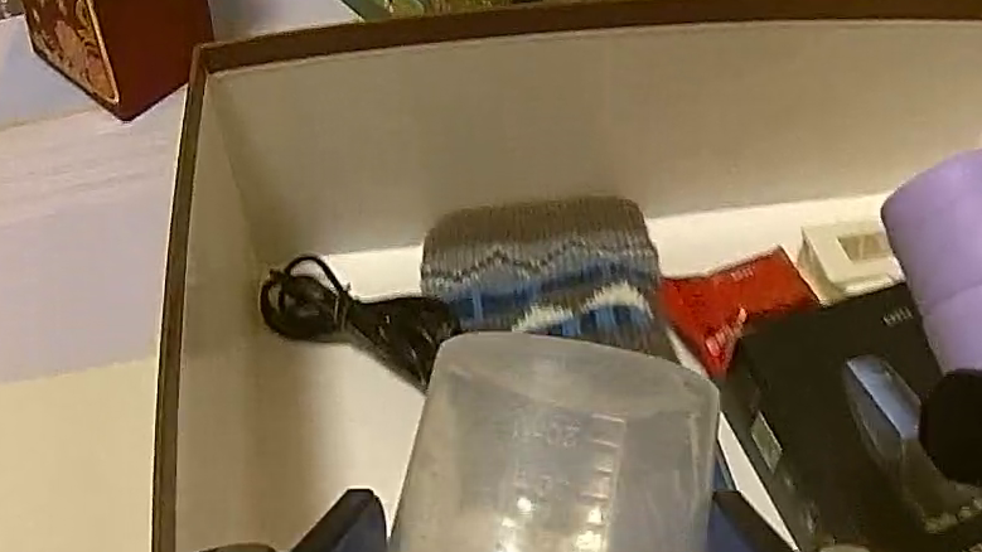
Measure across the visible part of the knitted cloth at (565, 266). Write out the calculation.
Real size ≈ 9.4 cm
Edges: (424, 247), (659, 280)
Size in pixels = √((659 − 424)² + (280 − 247)²) = 237 px
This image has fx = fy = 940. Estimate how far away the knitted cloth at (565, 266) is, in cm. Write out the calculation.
Distance = focal length × real size / size in pixels = 940 × 9.4 / 237 = 37.3 cm
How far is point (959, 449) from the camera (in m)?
0.14
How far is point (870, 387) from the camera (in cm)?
31.0
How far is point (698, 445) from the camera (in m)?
0.14
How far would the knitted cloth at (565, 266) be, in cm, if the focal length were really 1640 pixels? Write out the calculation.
Distance = focal length × real size / size in pixels = 1640 × 9.4 / 237 = 65.0 cm
